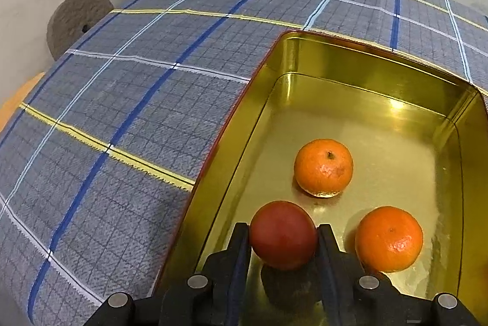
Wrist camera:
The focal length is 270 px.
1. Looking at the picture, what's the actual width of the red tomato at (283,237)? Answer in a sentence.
Measured across, the red tomato at (283,237) comes to 2.9 cm.
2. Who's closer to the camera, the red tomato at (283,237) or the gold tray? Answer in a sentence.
Of the red tomato at (283,237) and the gold tray, the one in front from the camera's view is the red tomato.
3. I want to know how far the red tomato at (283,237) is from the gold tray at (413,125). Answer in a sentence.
The distance from the red tomato at (283,237) to the gold tray at (413,125) is 17.0 cm.
